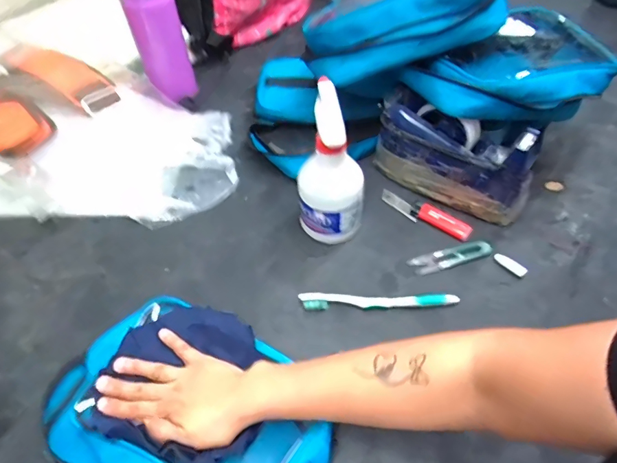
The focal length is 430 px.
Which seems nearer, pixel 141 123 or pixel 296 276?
pixel 296 276

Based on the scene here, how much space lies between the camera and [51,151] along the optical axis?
0.600 m

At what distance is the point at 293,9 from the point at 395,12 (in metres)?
0.439

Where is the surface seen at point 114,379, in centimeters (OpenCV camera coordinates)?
(-19.7, 15.1, 43.8)

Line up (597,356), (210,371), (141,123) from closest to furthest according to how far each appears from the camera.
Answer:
(597,356)
(210,371)
(141,123)

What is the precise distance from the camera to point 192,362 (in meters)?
0.445

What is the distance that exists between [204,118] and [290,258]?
0.969 ft

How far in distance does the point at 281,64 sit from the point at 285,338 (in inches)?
19.26

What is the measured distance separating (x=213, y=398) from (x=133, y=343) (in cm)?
12.4

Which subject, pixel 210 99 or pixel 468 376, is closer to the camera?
pixel 468 376

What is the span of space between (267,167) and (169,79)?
24.7cm

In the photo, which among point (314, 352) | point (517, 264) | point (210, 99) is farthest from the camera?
point (210, 99)

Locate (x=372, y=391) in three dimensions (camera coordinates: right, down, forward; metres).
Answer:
(0.051, 0.128, 0.342)

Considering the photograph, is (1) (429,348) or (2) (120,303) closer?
(1) (429,348)

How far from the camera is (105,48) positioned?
767 millimetres

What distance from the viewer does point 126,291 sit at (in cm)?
53.4

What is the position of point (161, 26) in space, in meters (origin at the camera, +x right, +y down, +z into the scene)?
(-0.227, -0.316, 0.663)

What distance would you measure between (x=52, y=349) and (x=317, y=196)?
13.77 inches

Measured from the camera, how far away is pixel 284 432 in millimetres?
394

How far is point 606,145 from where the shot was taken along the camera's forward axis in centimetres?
65.3

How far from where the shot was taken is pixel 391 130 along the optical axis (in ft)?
1.878

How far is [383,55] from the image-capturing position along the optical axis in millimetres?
546

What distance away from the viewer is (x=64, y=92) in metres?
0.638
